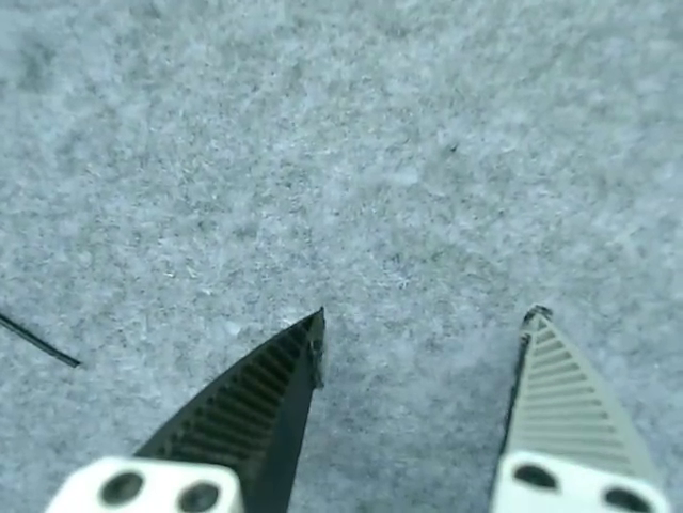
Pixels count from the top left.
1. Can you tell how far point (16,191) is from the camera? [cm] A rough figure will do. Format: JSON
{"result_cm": 13}
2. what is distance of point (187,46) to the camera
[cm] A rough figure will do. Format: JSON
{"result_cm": 12}
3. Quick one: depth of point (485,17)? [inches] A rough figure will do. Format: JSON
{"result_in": 4}
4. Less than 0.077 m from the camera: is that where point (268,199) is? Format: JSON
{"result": false}
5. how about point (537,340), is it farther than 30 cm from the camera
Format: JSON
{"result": false}
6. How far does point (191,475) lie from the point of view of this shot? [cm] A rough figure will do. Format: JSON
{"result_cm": 7}
